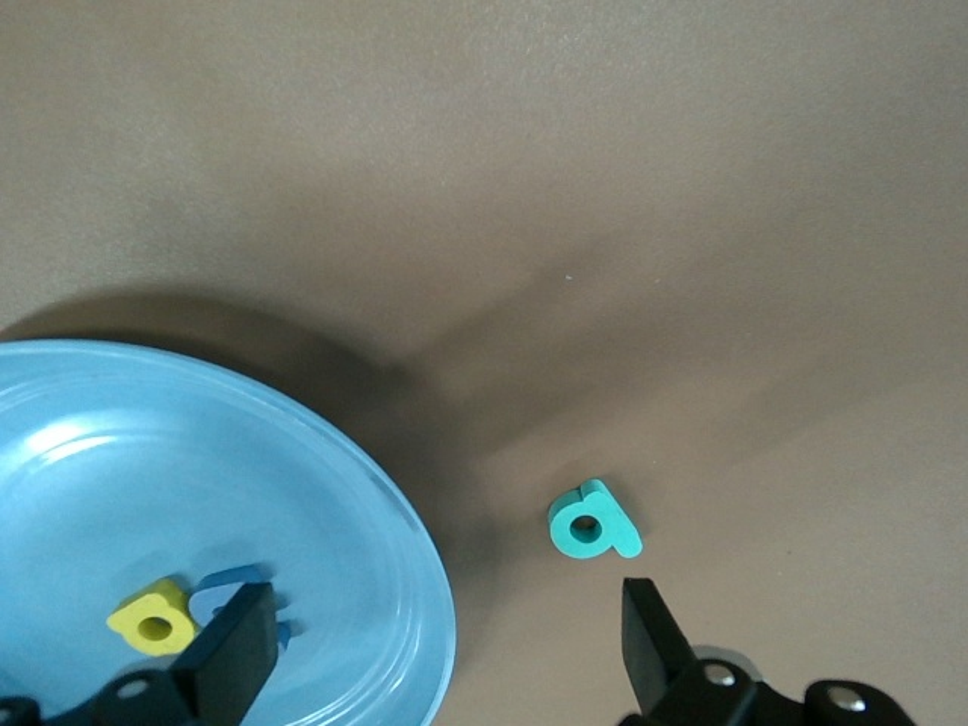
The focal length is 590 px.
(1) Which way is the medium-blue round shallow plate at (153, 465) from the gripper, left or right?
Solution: Compared with the jaws, the medium-blue round shallow plate at (153, 465) is off to the left.
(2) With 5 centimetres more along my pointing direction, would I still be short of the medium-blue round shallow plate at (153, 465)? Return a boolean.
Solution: False
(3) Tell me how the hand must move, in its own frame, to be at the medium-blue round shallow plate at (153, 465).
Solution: In gripper coordinates, the offset from the fingertips to the medium-blue round shallow plate at (153, 465) is 9.5 centimetres left, 3.1 centimetres up and 2.1 centimetres forward.
